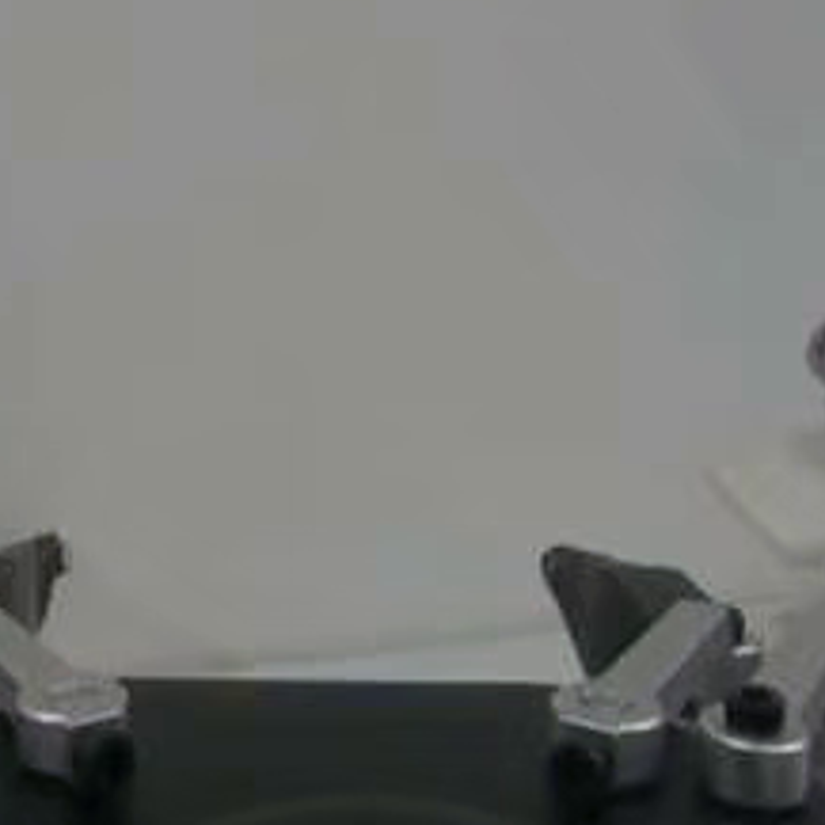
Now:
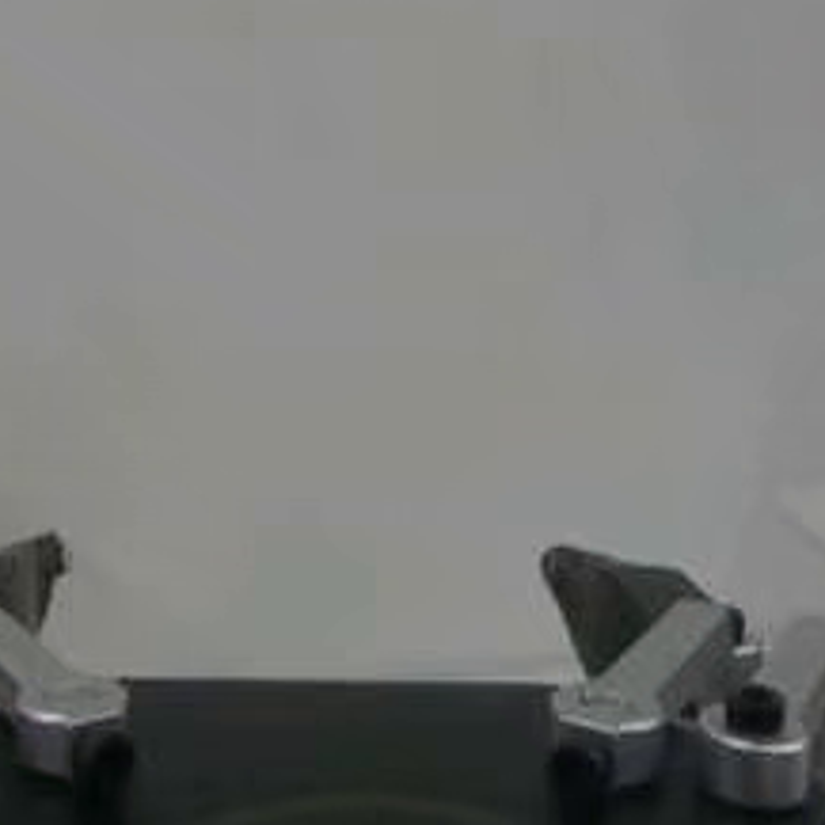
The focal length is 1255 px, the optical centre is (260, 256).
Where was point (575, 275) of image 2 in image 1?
[530, 255]
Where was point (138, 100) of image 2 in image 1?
[99, 83]
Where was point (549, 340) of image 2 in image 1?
[504, 318]
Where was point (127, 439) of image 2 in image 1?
[90, 418]
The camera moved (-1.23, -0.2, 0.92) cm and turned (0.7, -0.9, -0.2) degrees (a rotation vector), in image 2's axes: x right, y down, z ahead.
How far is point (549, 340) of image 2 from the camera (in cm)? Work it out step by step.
In image 1: (504, 318)
Lens distortion: small
Without the rotation = (504, 318) rotated by (-0.7, 0.9, 0.2) degrees = (524, 334)
Disparity in x = 524 - 549 = -25 px
Pixels from centre = 524 - 260 = 264 px
Depth = (focal length * move right - pixels from centre * move ahead) / disparity = (1255 * (-1.23) - 264 * 0.92) / (-25) = (-1543.65 - 242.88) / (-25) = -1786.53 / (-25) = 71.5 cm
